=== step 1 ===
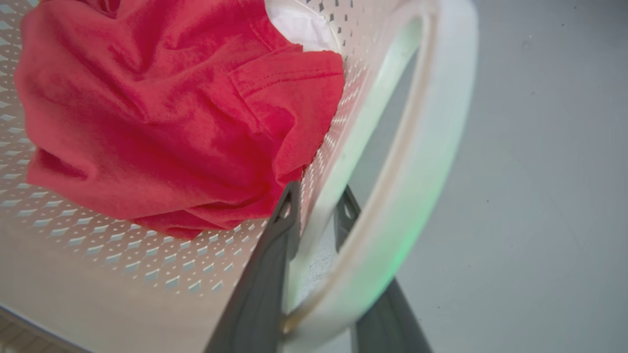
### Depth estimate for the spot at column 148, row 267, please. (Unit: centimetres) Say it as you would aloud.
fifteen centimetres

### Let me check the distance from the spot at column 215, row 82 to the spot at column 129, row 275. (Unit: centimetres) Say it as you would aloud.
fourteen centimetres

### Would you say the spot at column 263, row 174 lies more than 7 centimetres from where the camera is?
yep

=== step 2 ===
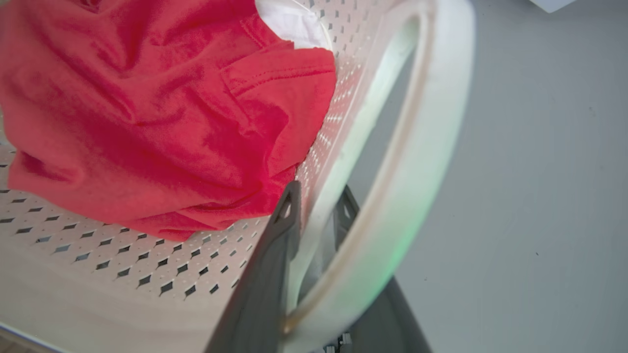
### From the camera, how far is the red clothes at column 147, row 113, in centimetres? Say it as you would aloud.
sixteen centimetres

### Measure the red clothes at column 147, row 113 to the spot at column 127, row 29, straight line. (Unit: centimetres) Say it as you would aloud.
six centimetres

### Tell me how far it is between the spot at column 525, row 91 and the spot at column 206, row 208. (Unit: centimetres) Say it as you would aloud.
forty-seven centimetres

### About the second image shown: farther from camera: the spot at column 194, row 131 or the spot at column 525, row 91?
the spot at column 525, row 91

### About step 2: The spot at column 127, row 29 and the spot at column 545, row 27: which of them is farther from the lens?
the spot at column 545, row 27

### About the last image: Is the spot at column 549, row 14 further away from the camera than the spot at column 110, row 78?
yep

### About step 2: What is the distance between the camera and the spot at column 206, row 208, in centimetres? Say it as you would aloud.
eighteen centimetres

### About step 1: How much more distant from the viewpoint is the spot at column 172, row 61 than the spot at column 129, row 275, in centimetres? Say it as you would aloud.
two centimetres

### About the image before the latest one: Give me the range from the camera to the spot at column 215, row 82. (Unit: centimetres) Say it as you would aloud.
seventeen centimetres

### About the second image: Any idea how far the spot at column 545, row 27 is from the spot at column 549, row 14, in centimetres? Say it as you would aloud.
two centimetres

